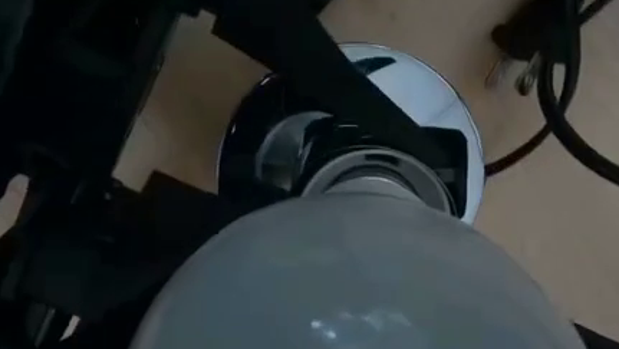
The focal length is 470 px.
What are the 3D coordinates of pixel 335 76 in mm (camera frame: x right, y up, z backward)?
(5, 21, -104)

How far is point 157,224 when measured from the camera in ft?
0.367

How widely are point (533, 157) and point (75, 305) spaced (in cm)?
16.1

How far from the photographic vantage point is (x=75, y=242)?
0.323 ft

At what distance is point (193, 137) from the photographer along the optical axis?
180 mm

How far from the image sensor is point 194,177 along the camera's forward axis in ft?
0.599

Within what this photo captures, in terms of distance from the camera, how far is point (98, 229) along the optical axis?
103 mm

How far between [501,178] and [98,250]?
145 millimetres

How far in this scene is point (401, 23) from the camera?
17.3 cm

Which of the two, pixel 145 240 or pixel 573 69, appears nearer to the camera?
pixel 145 240

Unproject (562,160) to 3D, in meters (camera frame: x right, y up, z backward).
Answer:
(0.094, 0.005, -0.180)

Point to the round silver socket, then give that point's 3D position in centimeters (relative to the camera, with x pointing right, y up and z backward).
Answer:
[421,94], at (4.0, 2.9, -17.4)

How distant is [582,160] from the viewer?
0.176 meters

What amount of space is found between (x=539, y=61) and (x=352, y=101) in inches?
3.96

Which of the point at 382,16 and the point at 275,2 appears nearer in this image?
the point at 275,2

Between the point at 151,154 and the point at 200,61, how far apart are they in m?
0.041

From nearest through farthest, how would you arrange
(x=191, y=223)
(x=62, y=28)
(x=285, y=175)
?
(x=62, y=28)
(x=191, y=223)
(x=285, y=175)

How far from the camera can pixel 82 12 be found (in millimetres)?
91
